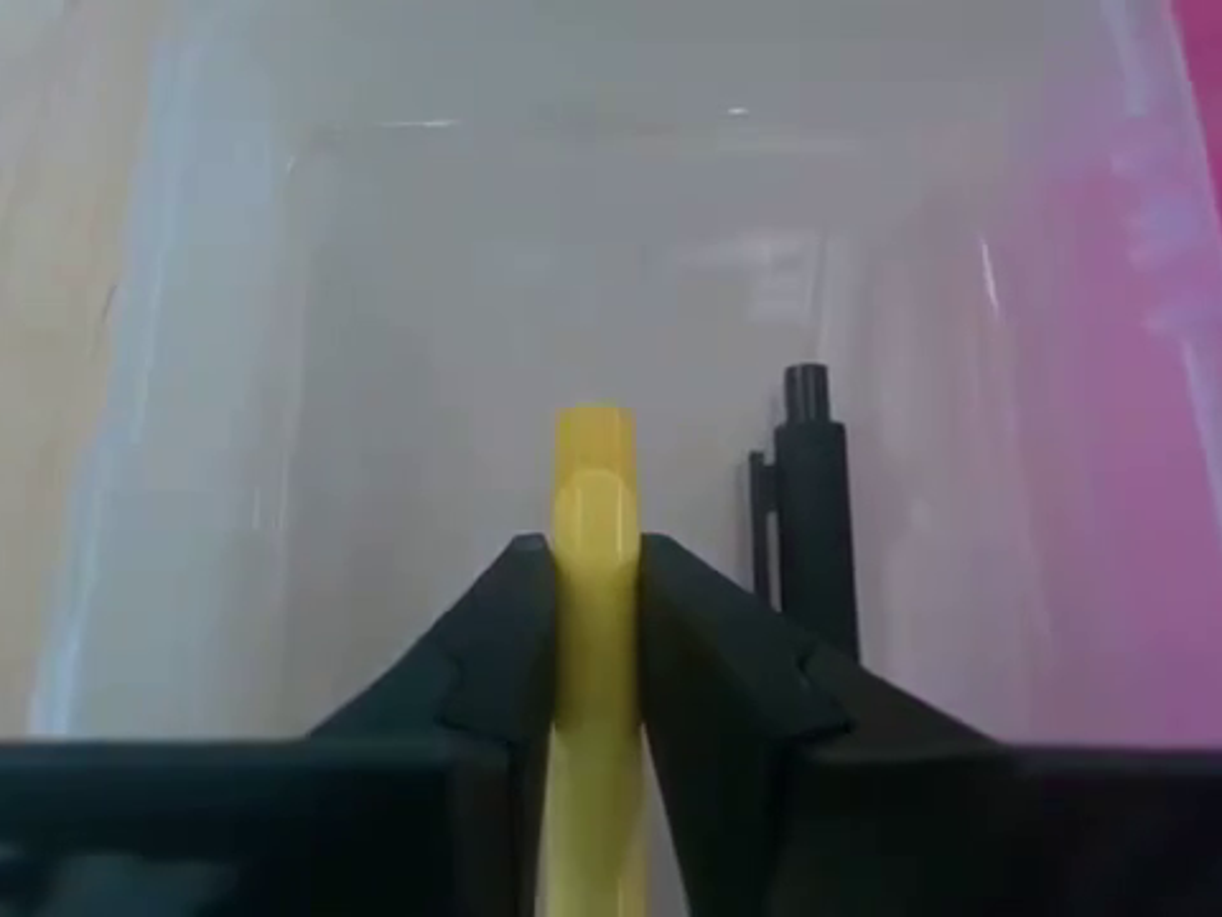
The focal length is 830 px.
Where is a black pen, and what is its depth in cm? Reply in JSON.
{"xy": [810, 510], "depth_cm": 12.5}
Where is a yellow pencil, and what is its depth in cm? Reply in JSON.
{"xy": [591, 510], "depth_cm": 9.9}
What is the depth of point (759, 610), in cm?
8.6
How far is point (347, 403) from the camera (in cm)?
13.8
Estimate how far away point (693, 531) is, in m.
0.13
